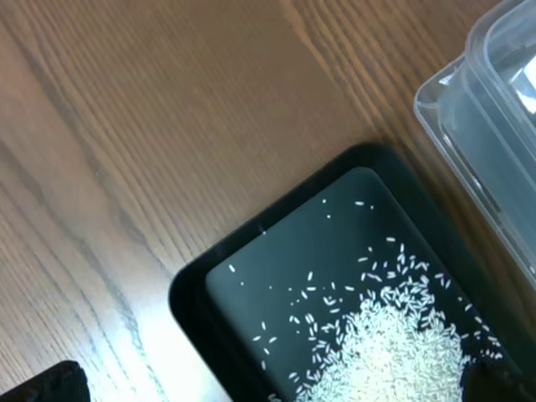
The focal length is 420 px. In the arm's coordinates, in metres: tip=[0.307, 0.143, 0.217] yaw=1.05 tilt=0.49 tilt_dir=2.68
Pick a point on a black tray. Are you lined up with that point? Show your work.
Black tray: pixel (310, 237)
Spot straight below the gripper: (280, 285)
Gap right in the picture ≈ 0.023 m
Gap up in the picture ≈ 0.037 m
Picture right, in the arm's axes = (cos(yaw), sin(yaw)) = (cos(1.05), sin(1.05)) = (0.498, 0.867)
Picture up, in the arm's axes = (-sin(yaw), cos(yaw)) = (-0.867, 0.498)
Move = gap right × picture right + gap up × picture up = 0.023 × (0.498, 0.867) + 0.037 × (-0.867, 0.498) = (-0.021, 0.038) m
Target = tip + move = (0.307, 0.143) + (-0.021, 0.038) = (0.286, 0.181) m
Distance to move = √((-0.021)² + 0.038²) = 0.043 m
Lined up (within 0.02 m)? 0.043 ≥ 0.02, so no
